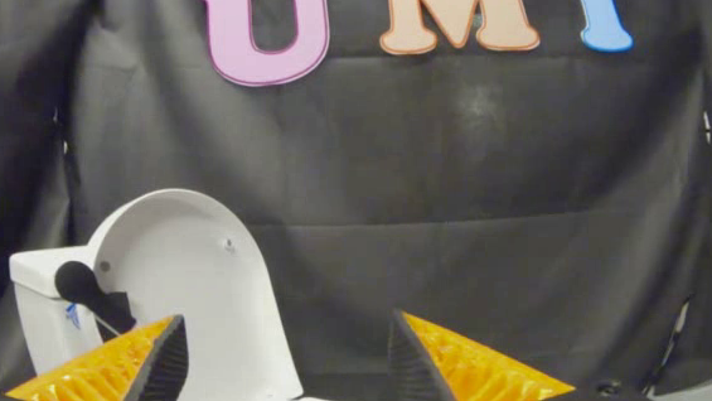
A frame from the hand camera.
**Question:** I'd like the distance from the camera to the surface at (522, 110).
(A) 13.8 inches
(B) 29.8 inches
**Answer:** B

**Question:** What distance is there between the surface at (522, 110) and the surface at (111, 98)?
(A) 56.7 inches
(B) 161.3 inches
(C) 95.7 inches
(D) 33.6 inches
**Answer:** D

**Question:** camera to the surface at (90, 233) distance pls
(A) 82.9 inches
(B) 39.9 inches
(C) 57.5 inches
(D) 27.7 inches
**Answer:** D

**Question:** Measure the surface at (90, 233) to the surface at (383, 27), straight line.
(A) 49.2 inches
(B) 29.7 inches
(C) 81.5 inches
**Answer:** B

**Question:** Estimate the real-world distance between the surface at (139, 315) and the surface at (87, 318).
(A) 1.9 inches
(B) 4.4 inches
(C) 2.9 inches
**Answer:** C

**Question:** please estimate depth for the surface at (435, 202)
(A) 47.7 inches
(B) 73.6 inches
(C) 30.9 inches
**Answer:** C

